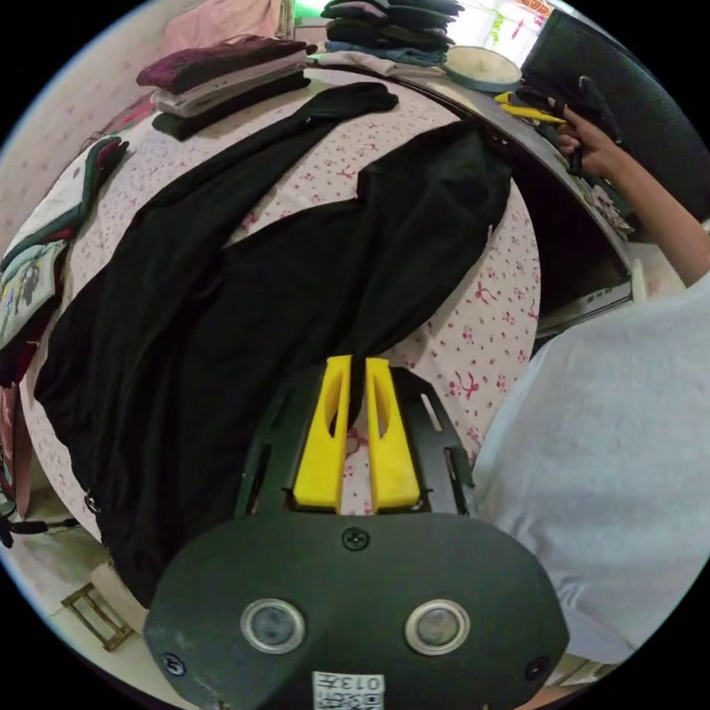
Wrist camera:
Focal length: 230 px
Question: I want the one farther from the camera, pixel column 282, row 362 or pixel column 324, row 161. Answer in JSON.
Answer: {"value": "pixel column 324, row 161"}

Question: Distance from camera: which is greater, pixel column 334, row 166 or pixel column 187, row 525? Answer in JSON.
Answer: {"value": "pixel column 334, row 166"}

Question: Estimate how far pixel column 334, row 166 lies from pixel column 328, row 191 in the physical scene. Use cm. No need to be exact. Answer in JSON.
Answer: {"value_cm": 6}

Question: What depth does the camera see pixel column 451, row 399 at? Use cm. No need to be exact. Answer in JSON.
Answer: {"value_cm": 23}

